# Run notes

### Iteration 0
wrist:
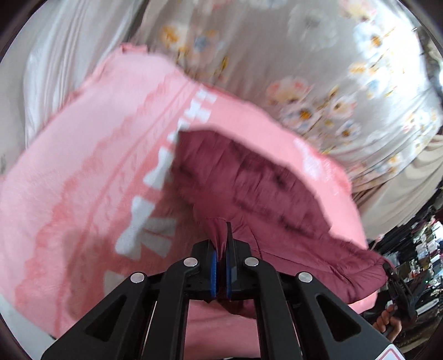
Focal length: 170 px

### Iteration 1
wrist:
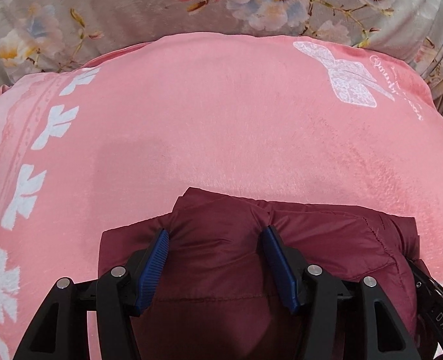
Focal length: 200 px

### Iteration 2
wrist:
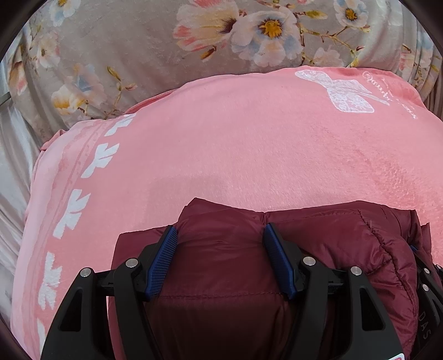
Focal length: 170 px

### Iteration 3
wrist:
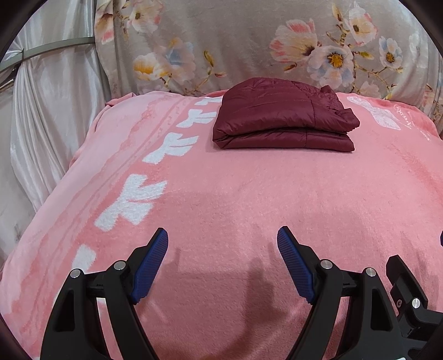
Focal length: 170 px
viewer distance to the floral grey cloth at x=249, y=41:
0.409 m
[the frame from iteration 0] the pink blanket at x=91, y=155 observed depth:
0.280 m
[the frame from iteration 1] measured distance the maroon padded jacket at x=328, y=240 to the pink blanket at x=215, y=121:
0.195 m
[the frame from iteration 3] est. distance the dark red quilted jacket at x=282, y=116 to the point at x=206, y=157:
0.138 m
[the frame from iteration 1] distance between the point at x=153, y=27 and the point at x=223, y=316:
0.536 m
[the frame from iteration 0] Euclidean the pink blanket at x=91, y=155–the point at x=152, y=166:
0.144 m
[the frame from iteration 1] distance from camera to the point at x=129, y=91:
0.301 m
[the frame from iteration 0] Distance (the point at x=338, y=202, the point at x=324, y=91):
0.574 m
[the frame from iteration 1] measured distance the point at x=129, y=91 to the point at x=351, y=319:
0.392 m
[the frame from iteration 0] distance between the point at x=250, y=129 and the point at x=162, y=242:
0.549 m
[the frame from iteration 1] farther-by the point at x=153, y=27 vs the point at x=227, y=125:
0.106 m
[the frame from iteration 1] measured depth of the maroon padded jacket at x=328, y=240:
0.119 m
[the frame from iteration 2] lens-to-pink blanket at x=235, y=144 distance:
0.237 m
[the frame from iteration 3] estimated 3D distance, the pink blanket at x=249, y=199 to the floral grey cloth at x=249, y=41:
0.538 m
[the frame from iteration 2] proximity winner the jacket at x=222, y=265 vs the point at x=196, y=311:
the point at x=196, y=311
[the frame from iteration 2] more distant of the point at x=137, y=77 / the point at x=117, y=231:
the point at x=137, y=77
